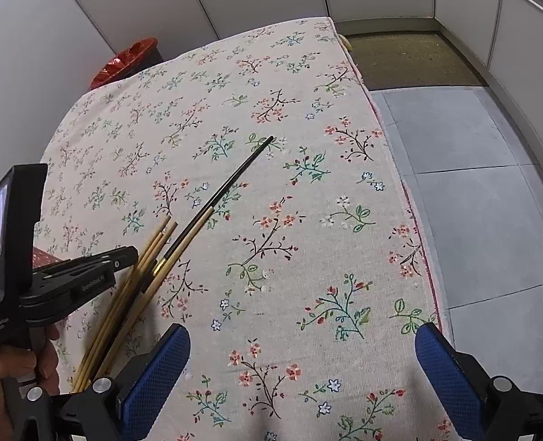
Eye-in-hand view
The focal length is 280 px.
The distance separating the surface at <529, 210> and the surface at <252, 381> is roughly 65cm.
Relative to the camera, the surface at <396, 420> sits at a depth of 13cm.
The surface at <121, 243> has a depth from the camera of 28cm.
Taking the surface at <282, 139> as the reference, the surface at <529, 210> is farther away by 15cm.
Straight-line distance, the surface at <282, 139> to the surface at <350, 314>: 18cm.
